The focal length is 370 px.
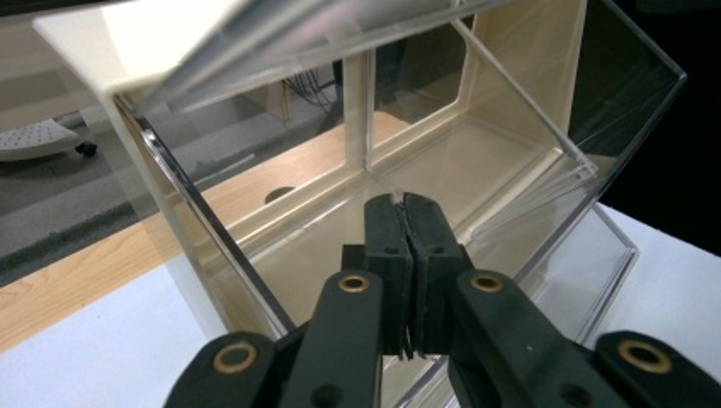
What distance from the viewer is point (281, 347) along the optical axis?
6.4 centimetres

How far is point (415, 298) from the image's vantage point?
82 millimetres

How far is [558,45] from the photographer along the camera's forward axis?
24.9 centimetres

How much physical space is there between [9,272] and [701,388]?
1483 mm

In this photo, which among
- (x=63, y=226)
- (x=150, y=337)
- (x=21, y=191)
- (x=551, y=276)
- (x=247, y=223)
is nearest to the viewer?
(x=247, y=223)

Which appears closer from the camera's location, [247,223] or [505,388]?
[505,388]

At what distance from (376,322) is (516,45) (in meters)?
0.274

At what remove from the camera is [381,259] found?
7.9 cm

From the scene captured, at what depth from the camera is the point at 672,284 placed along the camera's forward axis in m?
0.346

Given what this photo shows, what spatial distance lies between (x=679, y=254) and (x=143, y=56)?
1.579 feet

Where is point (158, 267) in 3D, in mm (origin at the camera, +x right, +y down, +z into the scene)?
(-192, 60, 350)

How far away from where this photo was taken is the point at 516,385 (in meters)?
0.051

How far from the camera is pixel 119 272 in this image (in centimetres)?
36.7

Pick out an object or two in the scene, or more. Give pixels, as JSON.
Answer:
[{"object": "box", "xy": [475, 160]}]

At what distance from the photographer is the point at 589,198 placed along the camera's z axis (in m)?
0.132

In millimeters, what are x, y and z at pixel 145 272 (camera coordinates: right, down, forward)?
(-208, 66, 355)

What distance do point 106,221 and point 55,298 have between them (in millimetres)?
1037

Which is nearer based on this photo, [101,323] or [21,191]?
[101,323]
